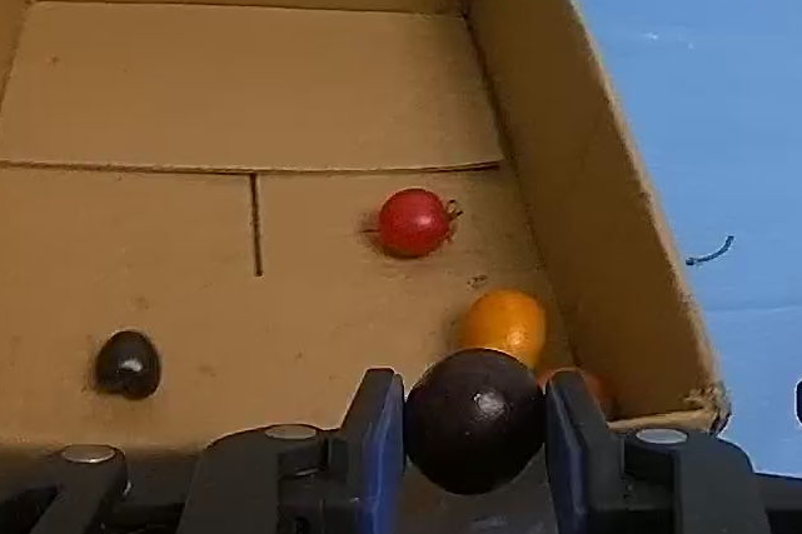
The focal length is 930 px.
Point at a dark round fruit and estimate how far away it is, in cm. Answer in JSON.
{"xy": [474, 424], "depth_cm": 13.6}
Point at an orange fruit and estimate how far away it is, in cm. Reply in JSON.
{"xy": [508, 323], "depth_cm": 37.0}
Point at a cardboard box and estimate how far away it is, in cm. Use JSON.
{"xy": [175, 80], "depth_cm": 47.2}
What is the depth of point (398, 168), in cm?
46.3
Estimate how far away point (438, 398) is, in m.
0.139
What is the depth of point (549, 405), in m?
0.137
